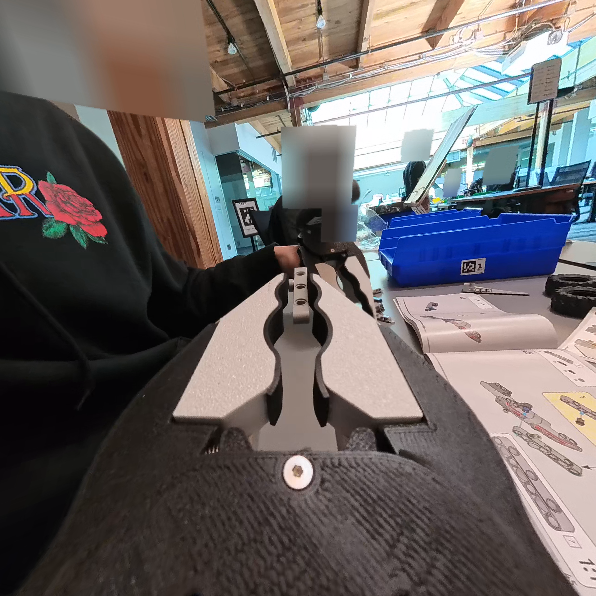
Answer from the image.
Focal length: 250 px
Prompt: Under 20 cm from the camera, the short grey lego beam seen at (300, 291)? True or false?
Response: True

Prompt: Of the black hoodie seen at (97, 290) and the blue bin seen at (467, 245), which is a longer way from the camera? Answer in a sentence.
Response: Checking the black hoodie seen at (97, 290) against the blue bin seen at (467, 245), the farther from the camera turns out to be the blue bin.

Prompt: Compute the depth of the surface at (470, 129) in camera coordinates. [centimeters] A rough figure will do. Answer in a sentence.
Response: From the lens, the surface at (470, 129) is about 500 cm away.

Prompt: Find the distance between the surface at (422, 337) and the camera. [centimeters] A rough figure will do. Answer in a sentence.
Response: The estimated depth of the surface at (422, 337) from the camera is 29 cm.

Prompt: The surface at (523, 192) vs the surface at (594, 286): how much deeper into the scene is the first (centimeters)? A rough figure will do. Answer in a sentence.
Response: The front-to-back separation from the surface at (594, 286) back to the surface at (523, 192) is 225 cm.

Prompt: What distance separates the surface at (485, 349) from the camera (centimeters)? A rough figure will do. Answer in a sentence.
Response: Relative to the camera, the surface at (485, 349) sits at a depth of 27 cm.

